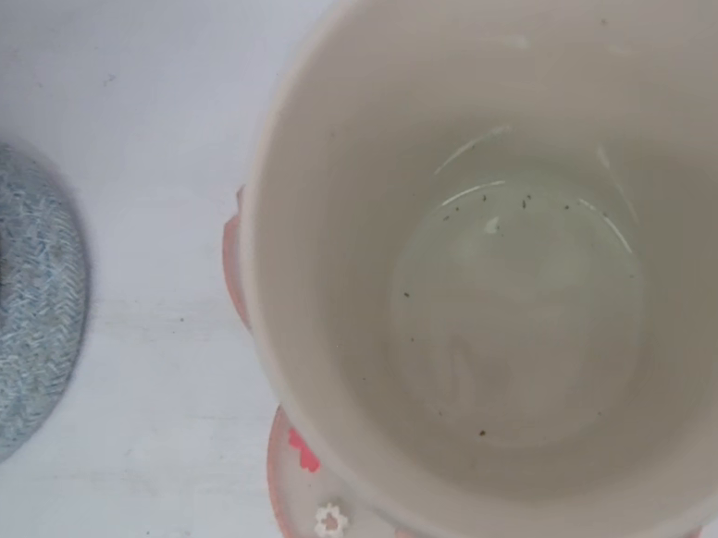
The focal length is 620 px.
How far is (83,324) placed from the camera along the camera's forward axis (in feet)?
0.64

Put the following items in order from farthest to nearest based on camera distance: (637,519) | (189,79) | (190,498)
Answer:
(189,79), (190,498), (637,519)

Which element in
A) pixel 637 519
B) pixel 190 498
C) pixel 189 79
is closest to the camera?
pixel 637 519

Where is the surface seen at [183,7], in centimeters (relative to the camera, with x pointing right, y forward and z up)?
(-5.1, 20.9, 7.3)

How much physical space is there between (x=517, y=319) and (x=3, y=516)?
155mm

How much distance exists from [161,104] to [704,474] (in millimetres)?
179

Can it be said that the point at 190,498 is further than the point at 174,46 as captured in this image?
No

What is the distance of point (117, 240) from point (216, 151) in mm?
38

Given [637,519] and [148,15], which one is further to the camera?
[148,15]

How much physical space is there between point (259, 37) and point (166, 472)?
0.12 m

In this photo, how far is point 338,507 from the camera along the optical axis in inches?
6.57

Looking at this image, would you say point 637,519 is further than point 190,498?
No

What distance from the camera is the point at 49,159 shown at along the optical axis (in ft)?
0.68

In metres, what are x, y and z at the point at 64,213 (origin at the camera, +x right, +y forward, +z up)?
(-0.082, 0.197, 0.014)

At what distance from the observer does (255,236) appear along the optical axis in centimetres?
9.3

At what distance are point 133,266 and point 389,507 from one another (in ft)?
0.44

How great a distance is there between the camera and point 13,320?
0.633 feet

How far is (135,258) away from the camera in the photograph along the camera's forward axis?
0.643 feet

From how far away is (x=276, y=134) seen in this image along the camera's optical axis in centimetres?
9.5

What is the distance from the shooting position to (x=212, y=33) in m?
0.21

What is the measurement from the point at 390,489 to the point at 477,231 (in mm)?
101

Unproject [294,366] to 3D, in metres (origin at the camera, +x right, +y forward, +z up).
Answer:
(-0.009, 0.090, -0.013)

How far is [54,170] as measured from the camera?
207 millimetres
